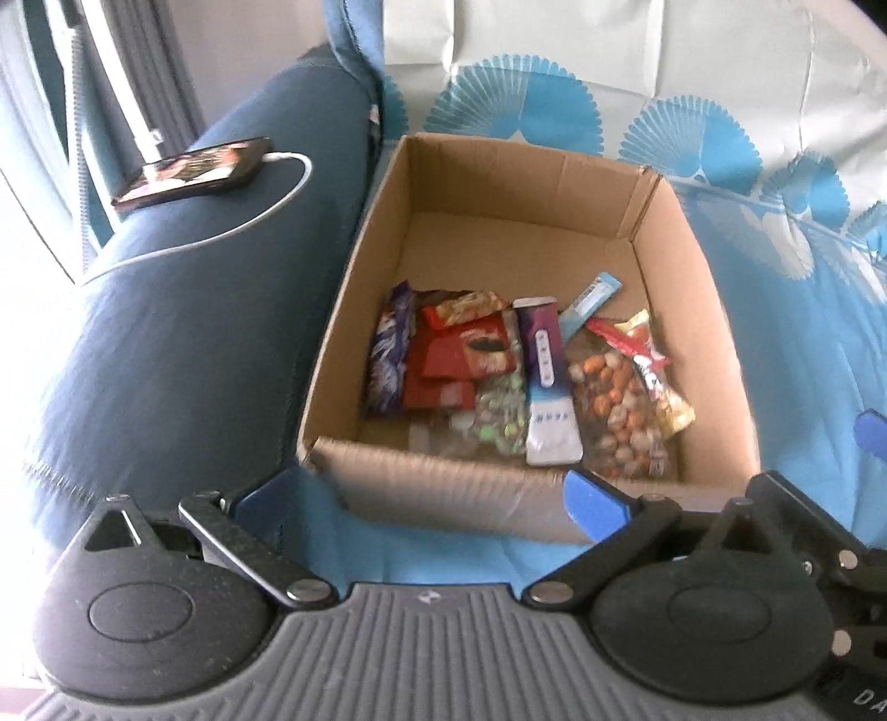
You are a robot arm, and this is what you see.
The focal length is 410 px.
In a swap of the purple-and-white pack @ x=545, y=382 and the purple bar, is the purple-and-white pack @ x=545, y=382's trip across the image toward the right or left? left
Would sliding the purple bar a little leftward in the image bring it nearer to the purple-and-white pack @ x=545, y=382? no
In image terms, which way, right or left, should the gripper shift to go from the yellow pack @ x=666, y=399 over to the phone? left
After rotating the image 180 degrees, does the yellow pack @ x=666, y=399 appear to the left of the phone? yes
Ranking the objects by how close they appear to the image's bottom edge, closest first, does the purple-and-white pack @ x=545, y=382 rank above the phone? yes
